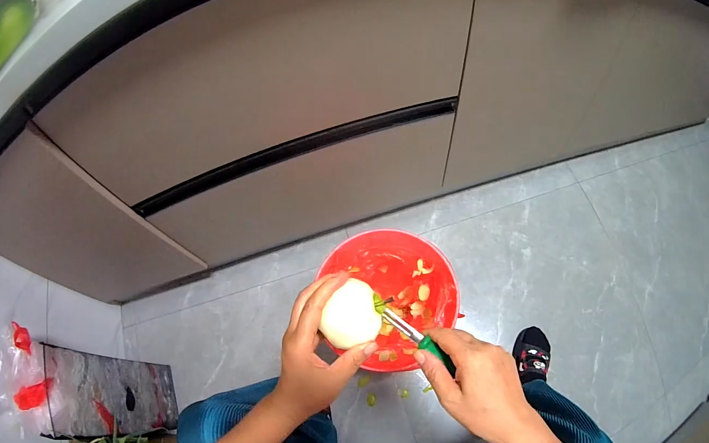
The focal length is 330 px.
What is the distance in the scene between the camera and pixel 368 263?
66.1cm

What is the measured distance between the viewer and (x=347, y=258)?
65.4cm

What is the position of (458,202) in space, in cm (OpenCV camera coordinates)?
(32.0, -6.1, 99.3)

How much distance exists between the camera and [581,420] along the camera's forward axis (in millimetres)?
343

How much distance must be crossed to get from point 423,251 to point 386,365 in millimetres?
246

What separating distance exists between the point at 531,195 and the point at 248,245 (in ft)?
3.016

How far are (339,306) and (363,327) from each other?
3.2 cm

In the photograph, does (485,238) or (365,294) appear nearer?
(365,294)

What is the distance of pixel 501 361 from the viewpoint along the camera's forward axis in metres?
0.273

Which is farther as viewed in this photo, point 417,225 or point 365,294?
point 417,225

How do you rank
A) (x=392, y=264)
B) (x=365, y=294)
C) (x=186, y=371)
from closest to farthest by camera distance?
(x=365, y=294), (x=392, y=264), (x=186, y=371)

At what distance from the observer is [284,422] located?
0.291m

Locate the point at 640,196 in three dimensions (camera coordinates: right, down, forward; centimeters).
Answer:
(112.0, -12.2, 94.9)

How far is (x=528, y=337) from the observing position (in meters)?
0.762

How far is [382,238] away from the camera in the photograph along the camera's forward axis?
681 mm

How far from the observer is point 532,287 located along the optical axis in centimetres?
85.4

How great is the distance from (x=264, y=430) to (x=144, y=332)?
0.940 metres

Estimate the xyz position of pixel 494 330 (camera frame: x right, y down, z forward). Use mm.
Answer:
(381, 298, 819)

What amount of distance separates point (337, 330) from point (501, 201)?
83.9 cm

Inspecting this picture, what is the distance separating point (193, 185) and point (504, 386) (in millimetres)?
591

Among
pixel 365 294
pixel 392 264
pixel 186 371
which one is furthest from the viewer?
pixel 186 371

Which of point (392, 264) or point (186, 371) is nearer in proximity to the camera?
point (392, 264)

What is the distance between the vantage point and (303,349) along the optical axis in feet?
0.986
